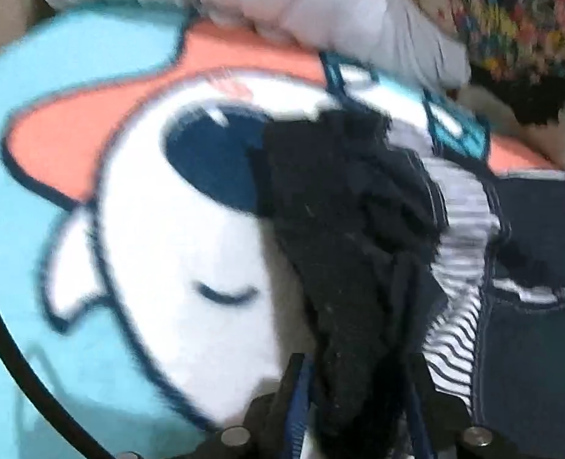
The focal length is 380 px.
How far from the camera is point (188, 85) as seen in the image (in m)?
0.248

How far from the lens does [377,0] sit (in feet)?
0.848

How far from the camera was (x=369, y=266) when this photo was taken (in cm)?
15.2

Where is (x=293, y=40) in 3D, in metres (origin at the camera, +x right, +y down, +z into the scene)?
(0.003, -0.174, 0.318)

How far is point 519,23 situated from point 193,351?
310 mm

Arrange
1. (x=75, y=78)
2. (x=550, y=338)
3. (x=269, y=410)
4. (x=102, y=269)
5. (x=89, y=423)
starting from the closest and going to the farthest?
(x=269, y=410) → (x=89, y=423) → (x=102, y=269) → (x=550, y=338) → (x=75, y=78)

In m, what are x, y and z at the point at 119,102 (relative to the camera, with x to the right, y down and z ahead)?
(-0.110, -0.084, 0.222)

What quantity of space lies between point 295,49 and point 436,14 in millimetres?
127

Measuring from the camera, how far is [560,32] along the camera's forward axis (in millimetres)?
200

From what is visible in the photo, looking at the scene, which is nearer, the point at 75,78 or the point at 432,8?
the point at 75,78

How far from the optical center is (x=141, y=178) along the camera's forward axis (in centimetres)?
19.0

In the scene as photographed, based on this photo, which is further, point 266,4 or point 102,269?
point 266,4

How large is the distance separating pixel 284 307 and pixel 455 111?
26.2cm

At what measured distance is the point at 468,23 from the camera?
0.250 m

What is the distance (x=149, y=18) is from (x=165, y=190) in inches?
8.52

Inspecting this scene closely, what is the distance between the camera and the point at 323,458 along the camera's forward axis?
5.04 inches

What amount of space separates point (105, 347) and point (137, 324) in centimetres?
1.7

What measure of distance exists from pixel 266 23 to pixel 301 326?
10.47 inches

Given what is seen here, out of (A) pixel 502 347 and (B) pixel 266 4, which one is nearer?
(A) pixel 502 347

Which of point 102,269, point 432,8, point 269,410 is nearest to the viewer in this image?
point 269,410

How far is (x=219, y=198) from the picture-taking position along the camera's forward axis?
194 millimetres

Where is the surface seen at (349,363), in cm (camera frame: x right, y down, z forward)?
(2.3, 4.8, 12.6)

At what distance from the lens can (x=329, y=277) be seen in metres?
0.152
